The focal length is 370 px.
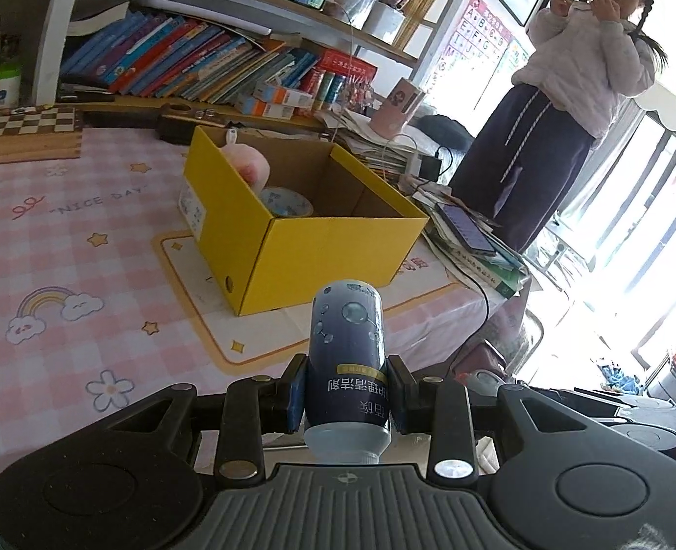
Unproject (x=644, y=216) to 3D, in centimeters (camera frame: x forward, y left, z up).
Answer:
(298.6, -341.6, 65.6)

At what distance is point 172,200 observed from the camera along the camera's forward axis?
1.525 feet

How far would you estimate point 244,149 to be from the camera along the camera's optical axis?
0.419 m

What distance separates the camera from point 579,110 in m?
0.689

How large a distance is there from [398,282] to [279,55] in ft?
2.098

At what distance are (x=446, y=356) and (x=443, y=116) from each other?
120.6 cm

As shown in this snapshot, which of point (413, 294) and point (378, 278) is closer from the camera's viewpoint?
point (378, 278)

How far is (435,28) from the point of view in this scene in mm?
864

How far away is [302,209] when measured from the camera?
1.692 feet

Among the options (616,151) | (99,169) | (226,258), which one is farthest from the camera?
(616,151)

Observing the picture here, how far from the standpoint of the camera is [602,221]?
3.372m

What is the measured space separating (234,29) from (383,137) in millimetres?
461

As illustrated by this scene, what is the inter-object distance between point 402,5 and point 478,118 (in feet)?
3.758

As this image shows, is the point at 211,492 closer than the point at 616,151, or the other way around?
the point at 211,492

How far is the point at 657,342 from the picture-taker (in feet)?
8.918

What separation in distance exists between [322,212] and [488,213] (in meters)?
0.557

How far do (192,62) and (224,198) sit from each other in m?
0.532

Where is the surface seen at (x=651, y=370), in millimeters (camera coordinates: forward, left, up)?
(2605, -3180, -967)

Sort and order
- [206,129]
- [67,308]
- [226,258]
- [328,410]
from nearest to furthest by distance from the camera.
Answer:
[328,410] → [67,308] → [226,258] → [206,129]

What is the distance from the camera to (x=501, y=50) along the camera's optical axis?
1.512 m

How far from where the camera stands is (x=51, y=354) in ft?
0.744

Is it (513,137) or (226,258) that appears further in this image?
(513,137)

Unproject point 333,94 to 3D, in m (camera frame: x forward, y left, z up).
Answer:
(0.930, 0.015, 0.499)
